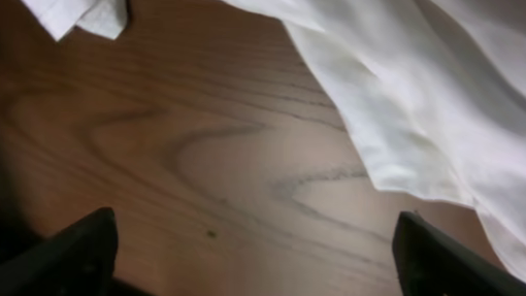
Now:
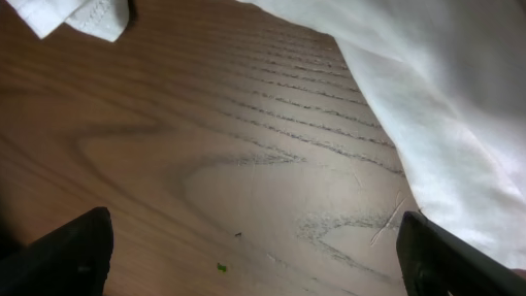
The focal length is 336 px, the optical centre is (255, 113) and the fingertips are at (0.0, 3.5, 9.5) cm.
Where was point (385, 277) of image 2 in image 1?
[344, 225]
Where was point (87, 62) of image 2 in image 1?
[94, 59]
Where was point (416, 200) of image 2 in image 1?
[355, 148]
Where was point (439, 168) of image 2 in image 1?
[366, 117]
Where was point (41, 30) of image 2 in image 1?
[57, 32]
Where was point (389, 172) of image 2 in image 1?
[336, 130]
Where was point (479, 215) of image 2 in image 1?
[400, 152]
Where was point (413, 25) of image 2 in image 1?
[330, 6]
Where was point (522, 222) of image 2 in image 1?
[436, 157]
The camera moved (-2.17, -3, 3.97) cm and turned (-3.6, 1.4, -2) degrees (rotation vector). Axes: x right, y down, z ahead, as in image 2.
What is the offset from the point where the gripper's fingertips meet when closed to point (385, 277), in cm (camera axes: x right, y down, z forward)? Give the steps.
In image 1: (344, 225)
Lens distortion: small
Corrected for the turn = (344, 225) rotated by (3.6, -1.4, 2) degrees = (330, 204)
Shift in y = 204 − 277 = -73 px
Pixels from centre = 204 − 113 = 91 px
Depth = (focal length × move down − pixels from centre × move ahead) / shift = (336 × (-3) − 91 × 3.97) / (-73) = (-1008 − 361.27) / (-73) = -1369.27 / (-73) = 18.8 cm
Right of the camera = (x − centre x) × depth / focal length = (385 − 255) × 18.8 / 336 = 7.3 cm
Down from the camera = (y − centre y) × depth / focal length = (277 − 113) × 18.8 / 336 = 9.2 cm
From the fingertips = (right, down, depth) − fingertips = (7.3, 9.2, 18.8) − (0.0, 3.5, 9.5) = (7.3, 5.7, 9.3) cm
Would closing now pinch that exact spot? no
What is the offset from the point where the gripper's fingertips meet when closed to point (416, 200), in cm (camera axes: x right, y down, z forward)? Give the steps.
In image 1: (355, 148)
Lens distortion: small
Corrected for the turn = (355, 148) rotated by (3.6, -1.4, 2) degrees = (345, 130)
Shift in x = 345 − 416 = -71 px
Pixels from centre = 345 − 255 = 90 px
Depth = (focal length × move right − pixels from centre × move ahead) / shift = (336 × (-2.17) − 90 × 3.97) / (-71) = (-729.12 − 357.3) / (-71) = -1086.42 / (-71) = 15.3 cm
Right of the camera = (x − centre x) × depth / focal length = (416 − 255) × 15.3 / 336 = 7.3 cm
Down from the camera = (y − centre y) × depth / focal length = (200 − 113) × 15.3 / 336 = 4.0 cm
From the fingertips = (right, down, depth) − fingertips = (7.3, 4.0, 15.3) − (0.0, 3.5, 9.5) = (7.3, 0.5, 5.8) cm
Would closing now pinch that exact spot? no
